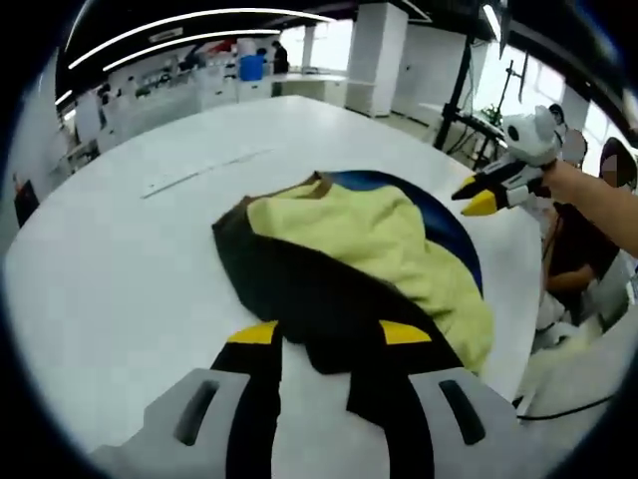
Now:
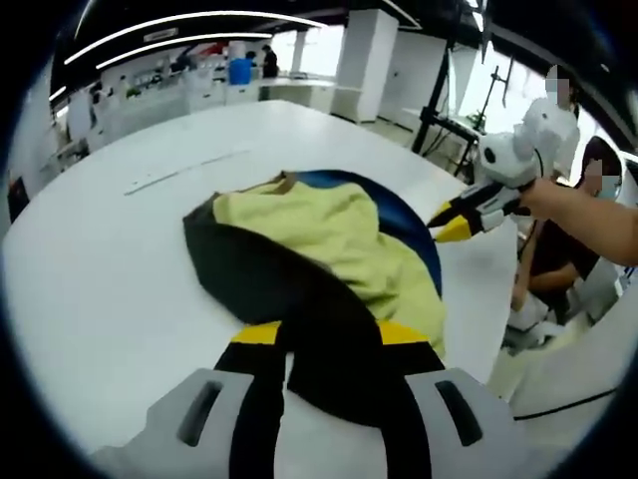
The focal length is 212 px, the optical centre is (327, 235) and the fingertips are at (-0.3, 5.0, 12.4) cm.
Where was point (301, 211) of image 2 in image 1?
[344, 218]
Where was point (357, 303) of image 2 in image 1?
[421, 318]
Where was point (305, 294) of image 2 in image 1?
[360, 309]
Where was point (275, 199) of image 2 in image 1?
[314, 204]
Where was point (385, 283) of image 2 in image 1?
[443, 297]
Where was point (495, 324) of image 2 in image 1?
[525, 327]
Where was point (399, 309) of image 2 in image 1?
[454, 320]
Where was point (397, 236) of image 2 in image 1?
[441, 243]
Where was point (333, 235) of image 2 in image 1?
[383, 245]
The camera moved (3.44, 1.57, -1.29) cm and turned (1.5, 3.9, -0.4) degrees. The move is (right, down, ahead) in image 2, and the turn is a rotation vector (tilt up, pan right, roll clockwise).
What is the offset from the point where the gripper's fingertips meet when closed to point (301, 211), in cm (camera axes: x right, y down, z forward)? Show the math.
Match in image 1: (344, 218)
Lens distortion: small
Corrected for the turn = (344, 218) rotated by (-1.5, -3.9, 0.4) degrees = (330, 224)
Shift in x = 330 − 301 = 29 px
Pixels from centre = 330 − 327 = 3 px
Depth = (focal length × move right − pixels from centre × move ahead) / shift = (212 × 3.44 − 3 × (-1.29)) / 29 = (729.28 − (-3.87)) / 29 = 733.15 / 29 = 25.3 cm
Right of the camera = (x − centre x) × depth / focal length = (301 − 327) × 25.3 / 212 = -3.1 cm
Down from the camera = (y − centre y) × depth / focal length = (211 − 235) × 25.3 / 212 = -2.9 cm
From the fingertips = (right, down, depth) − fingertips = (-3.1, -2.9, 25.3) − (-0.3, 5.0, 12.4) = (-2.8, -7.9, 12.9) cm
Between the fingers? no
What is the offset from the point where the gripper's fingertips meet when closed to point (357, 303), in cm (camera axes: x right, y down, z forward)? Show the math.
Match in image 1: (421, 318)
Lens distortion: too large to triangulate
Estimated depth ≈ 13.4 cm
Right of the camera ≈ 2.0 cm
Down from the camera ≈ 4.5 cm
From the fingertips = (right, down, depth) − fingertips = (2.0, 4.5, 13.4) − (-0.3, 5.0, 12.4) = (2.3, -0.5, 1.0) cm
Between the fingers? maybe
